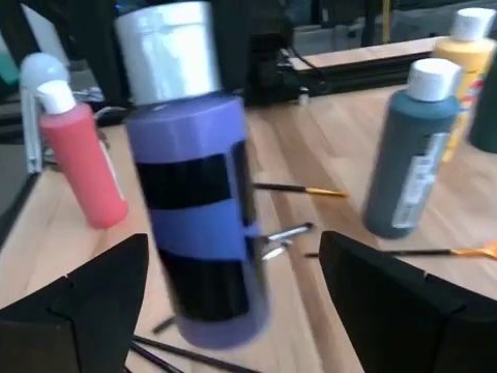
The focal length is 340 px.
which way do i move the gripper sideways to line up with the white cap located at (474, 19)? right
Seen in this image, does the gripper lie right or left of the small yellow-and-orange bottle located at (467, 48)? left
For horizontal centring in the photo, must the white-capped blue bottle located at (424, 105) travel left or right? left
Tell me whether the small yellow-and-orange bottle located at (467, 48) needs to go down or up in the image to reach the white-capped blue bottle located at (424, 105). down
Would going 10 centimeters forward take the gripper's fingertips beyond the white-capped blue bottle located at (424, 105)? Yes or no? no
